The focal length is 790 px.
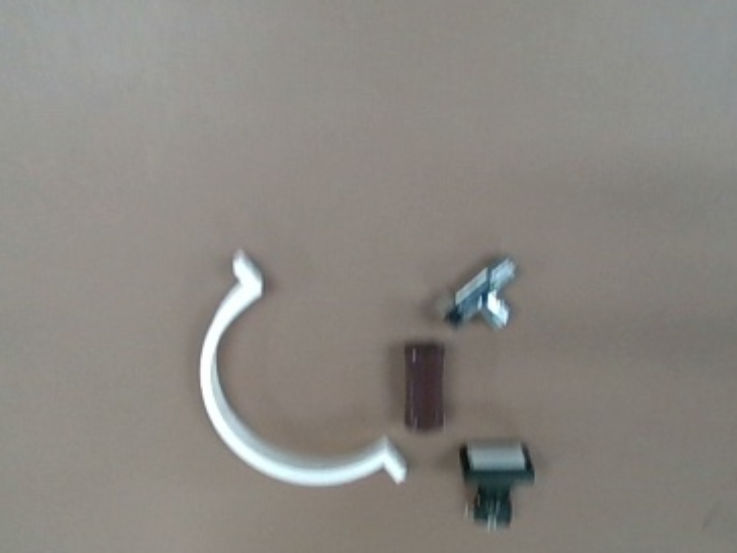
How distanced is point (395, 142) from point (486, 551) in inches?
12.76

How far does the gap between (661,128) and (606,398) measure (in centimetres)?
19.6

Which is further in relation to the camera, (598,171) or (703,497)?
(703,497)

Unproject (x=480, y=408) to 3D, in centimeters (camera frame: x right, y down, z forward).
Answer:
(8.3, 9.8, 58.3)

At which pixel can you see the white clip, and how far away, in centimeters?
[225, 418], 56.3 centimeters

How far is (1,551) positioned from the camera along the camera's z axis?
60.8 centimetres

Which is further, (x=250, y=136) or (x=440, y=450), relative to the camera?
(x=440, y=450)

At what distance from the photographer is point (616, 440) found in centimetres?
59.0

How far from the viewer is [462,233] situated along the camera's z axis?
553mm

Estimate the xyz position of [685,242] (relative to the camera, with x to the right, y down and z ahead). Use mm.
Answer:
(222, -24, 556)

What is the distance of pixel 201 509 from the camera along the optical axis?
60.0cm

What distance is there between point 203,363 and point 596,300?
28.3 centimetres

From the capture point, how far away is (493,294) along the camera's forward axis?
1.786 feet

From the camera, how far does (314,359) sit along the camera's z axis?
0.572 metres

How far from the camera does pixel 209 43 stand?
52.2 centimetres

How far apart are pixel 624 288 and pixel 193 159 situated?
316mm

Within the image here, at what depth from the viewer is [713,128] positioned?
0.538 m
